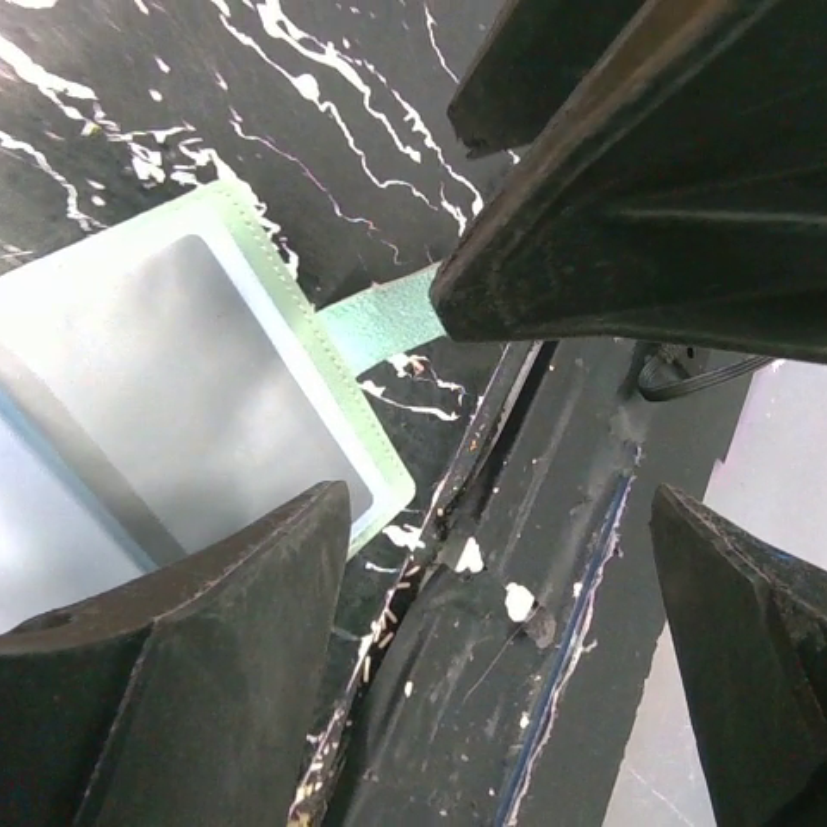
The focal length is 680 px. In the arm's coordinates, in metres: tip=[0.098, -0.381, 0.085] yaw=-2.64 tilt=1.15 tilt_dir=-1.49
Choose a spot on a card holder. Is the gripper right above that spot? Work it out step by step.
Card holder: pixel (143, 416)
Going straight down, the gripper lands at: (342, 498)
Offset right in the picture ≈ -0.058 m
Offset up in the picture ≈ 0.018 m
Picture right, in the arm's axes = (cos(yaw), sin(yaw)) = (cos(-2.64), sin(-2.64)) = (-0.877, -0.481)
Picture up, in the arm's axes = (-sin(yaw), cos(yaw)) = (0.481, -0.877)
Move = offset right × picture right + offset up × picture up = -0.058 × (-0.877, -0.481) + 0.018 × (0.481, -0.877) = (0.060, 0.012) m
Goal = tip + move = (0.098, -0.381) + (0.060, 0.012) = (0.158, -0.369) m
Length of the move = √(0.060² + 0.012²) = 0.061 m
Lined up (within 0.02 m)? 0.061 ≥ 0.02, so no
